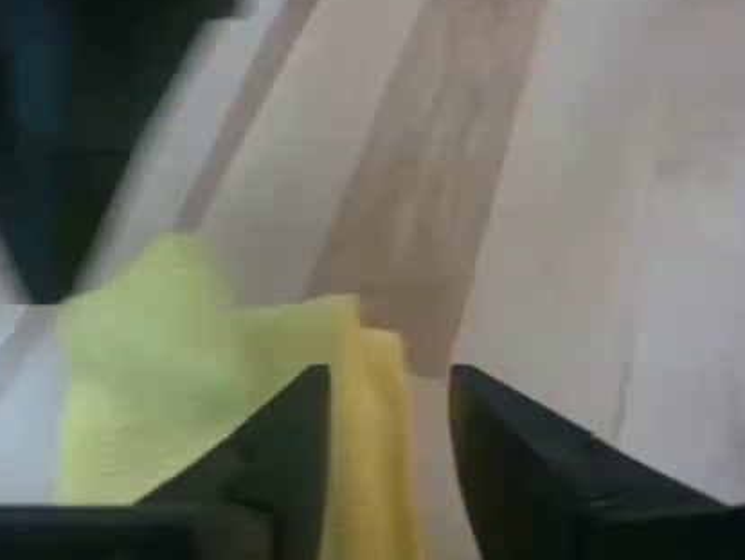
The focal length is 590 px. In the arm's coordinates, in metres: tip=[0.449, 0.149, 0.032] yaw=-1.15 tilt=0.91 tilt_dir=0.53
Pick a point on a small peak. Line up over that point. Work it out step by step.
Small peak: at (179, 274)
Where the gripper would land: (398, 446)
Gap right in the image ≈ -0.064 m
Gap up in the image ≈ 0.055 m
Image right, in the arm's axes = (cos(yaw), sin(yaw)) = (cos(-1.15), sin(-1.15)) = (0.408, -0.913)
Image up, in the arm's axes = (-sin(yaw), cos(yaw)) = (0.913, 0.408)
Move = gap right * image right + gap up * image up = -0.064 * (0.408, -0.913) + 0.055 * (0.913, 0.408) = (0.024, 0.081) m
Goal = tip + move = (0.449, 0.149) + (0.024, 0.081) = (0.473, 0.230) m
Distance to move = sqrt(0.024^2 + 0.081^2) = 0.084 m
Lined up before moving (within 0.02 m)? 0.084 >= 0.02, so no
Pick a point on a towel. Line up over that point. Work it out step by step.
Towel: at (376, 483)
Where the gripper would land: (398, 446)
Gap right in the image ≈ -0.006 m
Gap up in the image ≈ -0.008 m
Image right, in the arm's axes = (cos(yaw), sin(yaw)) = (cos(-1.15), sin(-1.15)) = (0.408, -0.913)
Image up, in the arm's axes = (-sin(yaw), cos(yaw)) = (0.913, 0.408)
Move = gap right * image right + gap up * image up = -0.006 * (0.408, -0.913) + (-0.008) * (0.913, 0.408) = (-0.010, 0.002) m
Goal = tip + move = (0.449, 0.149) + (-0.010, 0.002) = (0.439, 0.151) m
Distance to move = sqrt((-0.010)^2 + 0.002^2) = 0.010 m
Lined up before moving (within 0.02 m)? 0.010 < 0.02, so yes
